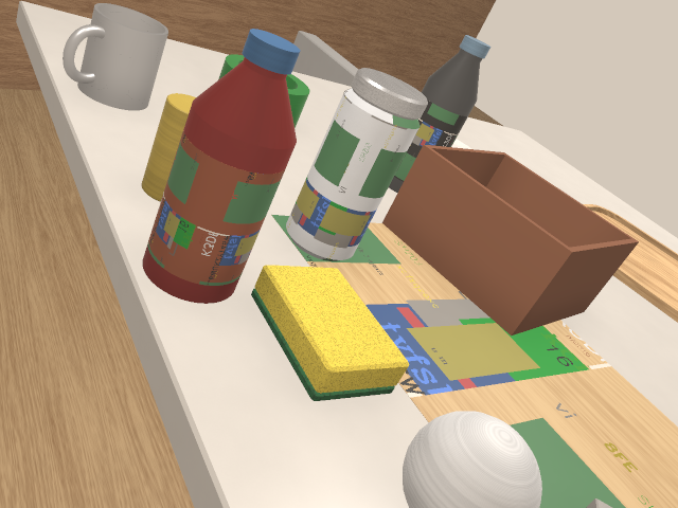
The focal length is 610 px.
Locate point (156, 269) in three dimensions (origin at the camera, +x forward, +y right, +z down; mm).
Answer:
(380, -116, 10)

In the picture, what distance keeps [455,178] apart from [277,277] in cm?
23.0

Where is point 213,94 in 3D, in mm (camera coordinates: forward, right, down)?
(338, -70, -89)

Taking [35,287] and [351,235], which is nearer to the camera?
[351,235]

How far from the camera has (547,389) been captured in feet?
1.57

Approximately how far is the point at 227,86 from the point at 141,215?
0.15 meters

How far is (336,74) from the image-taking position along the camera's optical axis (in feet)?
6.43

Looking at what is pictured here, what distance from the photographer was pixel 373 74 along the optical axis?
1.499 ft

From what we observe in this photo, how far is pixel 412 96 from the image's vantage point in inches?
17.59

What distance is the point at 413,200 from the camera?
1.935 feet

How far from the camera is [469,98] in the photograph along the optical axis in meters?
0.66

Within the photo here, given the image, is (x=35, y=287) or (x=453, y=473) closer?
(x=453, y=473)

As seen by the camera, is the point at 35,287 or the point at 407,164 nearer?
the point at 407,164

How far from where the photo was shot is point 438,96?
660 mm

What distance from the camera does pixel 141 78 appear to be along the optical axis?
580 millimetres

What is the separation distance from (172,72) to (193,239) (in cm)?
44.9

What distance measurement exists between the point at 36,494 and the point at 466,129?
3.419ft
